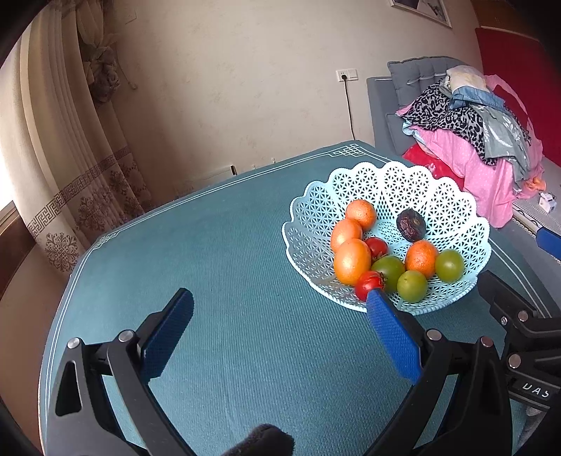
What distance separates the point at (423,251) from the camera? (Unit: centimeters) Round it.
16
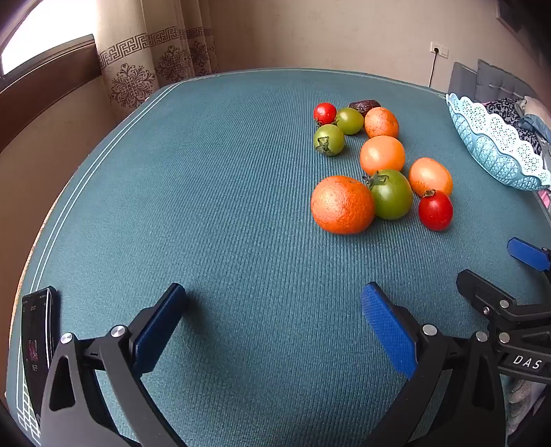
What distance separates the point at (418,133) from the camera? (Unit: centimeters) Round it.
22
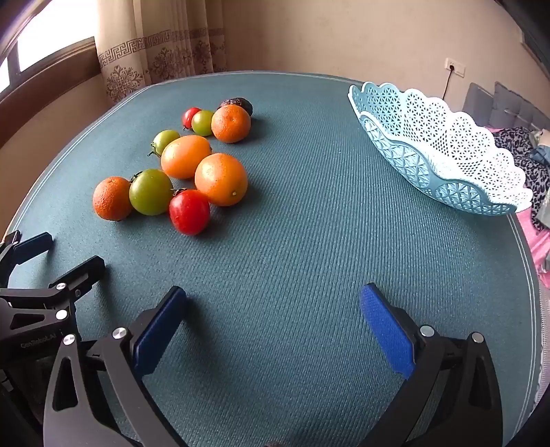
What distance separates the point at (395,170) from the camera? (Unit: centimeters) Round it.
15
